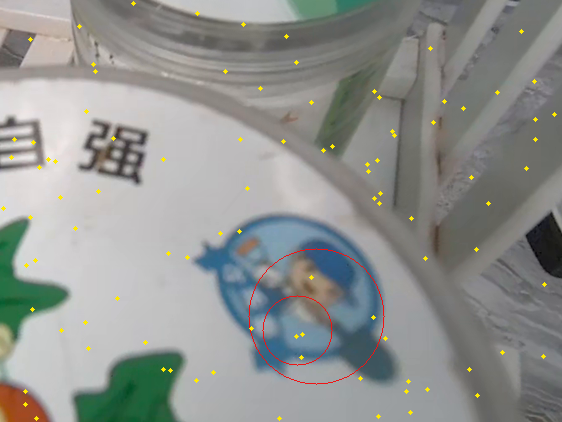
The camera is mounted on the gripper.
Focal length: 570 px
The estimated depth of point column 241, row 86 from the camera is 13.2 centimetres.
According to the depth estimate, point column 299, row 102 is 14.4 centimetres from the camera.
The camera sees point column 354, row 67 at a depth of 14.7 centimetres.
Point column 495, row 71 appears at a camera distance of 18.4 centimetres.
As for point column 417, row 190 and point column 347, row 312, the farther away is point column 417, row 190.
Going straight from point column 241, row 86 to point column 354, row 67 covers 2.8 centimetres.
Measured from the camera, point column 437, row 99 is 21.7 centimetres away.
